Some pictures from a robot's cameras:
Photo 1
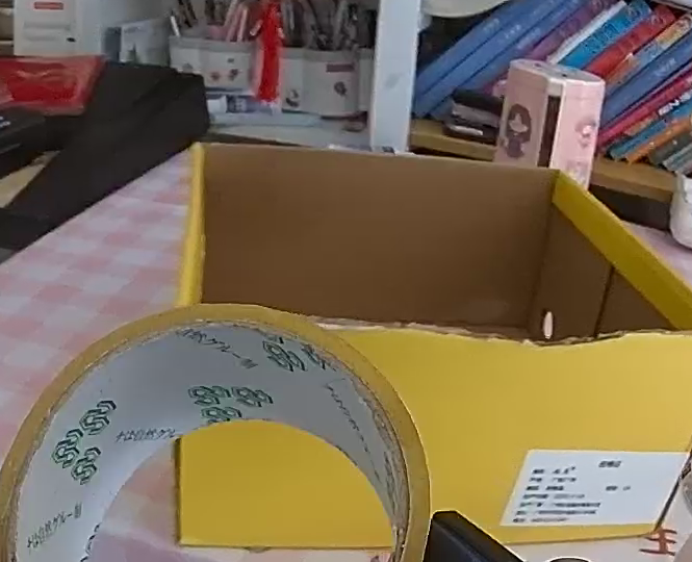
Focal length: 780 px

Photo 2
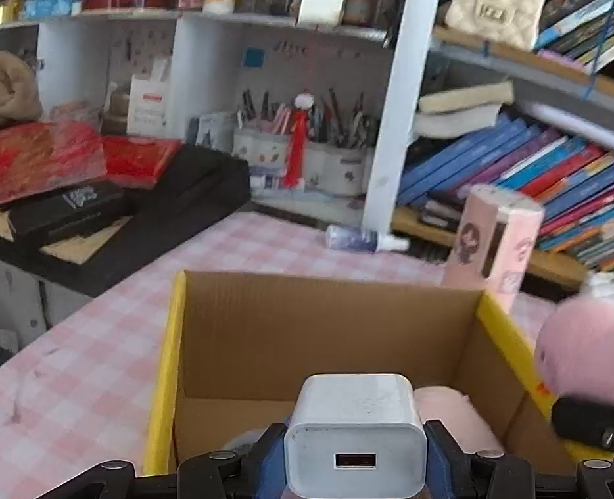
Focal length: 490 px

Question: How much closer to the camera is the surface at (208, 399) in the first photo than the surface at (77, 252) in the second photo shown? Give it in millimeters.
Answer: 412

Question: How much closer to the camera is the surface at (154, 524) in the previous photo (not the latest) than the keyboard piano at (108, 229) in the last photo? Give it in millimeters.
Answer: 287

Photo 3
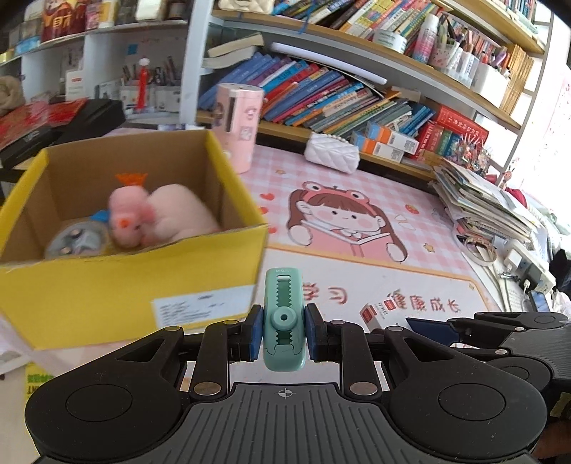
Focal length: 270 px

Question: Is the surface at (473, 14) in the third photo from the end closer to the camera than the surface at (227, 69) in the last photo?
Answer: no

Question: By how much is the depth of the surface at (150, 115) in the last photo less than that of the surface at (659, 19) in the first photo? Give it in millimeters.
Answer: 148

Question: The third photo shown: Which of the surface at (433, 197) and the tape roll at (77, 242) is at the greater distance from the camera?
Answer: surface at (433, 197)

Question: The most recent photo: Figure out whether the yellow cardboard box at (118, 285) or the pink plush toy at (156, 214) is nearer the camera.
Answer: yellow cardboard box

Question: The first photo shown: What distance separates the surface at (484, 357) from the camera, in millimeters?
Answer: 291

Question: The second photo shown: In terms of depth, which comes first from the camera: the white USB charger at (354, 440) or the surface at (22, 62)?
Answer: white USB charger at (354, 440)

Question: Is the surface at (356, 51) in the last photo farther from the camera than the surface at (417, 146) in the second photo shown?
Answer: no

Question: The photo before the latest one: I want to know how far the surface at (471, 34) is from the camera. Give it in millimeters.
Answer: 593

